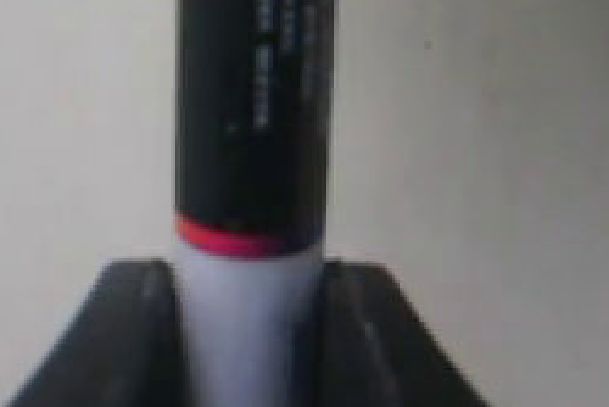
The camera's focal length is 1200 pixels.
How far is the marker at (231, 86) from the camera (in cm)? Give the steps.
True size ≈ 1.3 cm
Edges: (178, 86), (329, 88)
Size in the image = √((329 - 178)² + (88 - 86)²) = 151 px
Depth = focal length × true size / size in the image = 1200 × 1.3 / 151 = 10.3 cm
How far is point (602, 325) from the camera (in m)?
0.155
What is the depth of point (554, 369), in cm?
15.9
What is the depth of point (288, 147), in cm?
10.3
